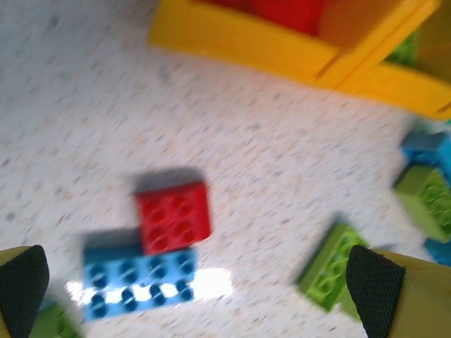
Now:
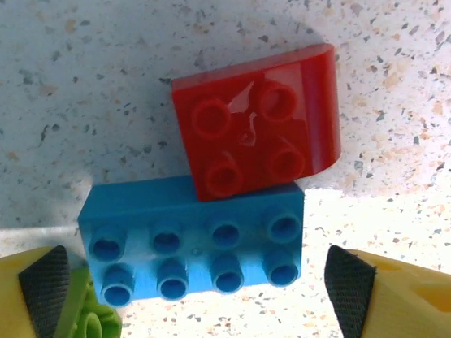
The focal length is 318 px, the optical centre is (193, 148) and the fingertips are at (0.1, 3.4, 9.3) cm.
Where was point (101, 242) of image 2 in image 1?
[94, 279]
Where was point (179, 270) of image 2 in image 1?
[132, 296]
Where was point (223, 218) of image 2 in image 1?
[158, 263]
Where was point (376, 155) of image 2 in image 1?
[231, 233]
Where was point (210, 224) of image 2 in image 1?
[152, 267]
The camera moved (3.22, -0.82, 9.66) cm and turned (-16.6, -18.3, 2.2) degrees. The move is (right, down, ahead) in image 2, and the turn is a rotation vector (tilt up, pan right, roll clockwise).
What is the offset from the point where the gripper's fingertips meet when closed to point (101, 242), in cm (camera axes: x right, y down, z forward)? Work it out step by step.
In image 1: (94, 279)
Lens distortion: small
Without the rotation = (94, 279) rotated by (16.6, 18.3, -2.2) degrees = (205, 178)
Disparity in x = 205 - 101 = 104 px
Pixels from centre = 205 - 193 = 12 px
Depth = (focal length * move right - pixels from centre * move ahead) / disparity = (318 * 3.22 - 12 * 9.66) / 104 = (1023.96 - 115.92) / 104 = 908.04 / 104 = 8.7 cm
Right of the camera = (x - centre x) * depth / focal length = (101 - 193) * 8.7 / 318 = -2.5 cm
Down from the camera = (y - centre y) * depth / focal length = (242 - 148) * 8.7 / 318 = 2.6 cm
From the fingertips = (right, down, depth) - fingertips = (-2.5, 2.6, 8.7) - (0.1, 3.4, 9.3) = (-2.6, -0.8, -0.6) cm
Between the fingers? maybe
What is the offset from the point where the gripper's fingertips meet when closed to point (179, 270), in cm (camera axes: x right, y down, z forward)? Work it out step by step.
In image 1: (132, 296)
Lens distortion: small
Without the rotation = (132, 296) rotated by (16.6, 18.3, -2.2) degrees = (240, 194)
Disparity in y = 194 - 270 = -76 px
Pixels from centre = 194 - 148 = 46 px
Depth = (focal length * move down - pixels from centre * move ahead) / disparity = (318 * (-0.82) - 46 * 9.66) / (-76) = (-260.76 - 444.36) / (-76) = -705.12 / (-76) = 9.3 cm
Right of the camera = (x - centre x) * depth / focal length = (179 - 193) * 9.3 / 318 = -0.4 cm
Down from the camera = (y - centre y) * depth / focal length = (270 - 148) * 9.3 / 318 = 3.6 cm
From the fingertips = (right, down, depth) - fingertips = (-0.4, 3.6, 9.3) - (0.1, 3.4, 9.3) = (-0.5, 0.2, 0.0) cm
Between the fingers? yes
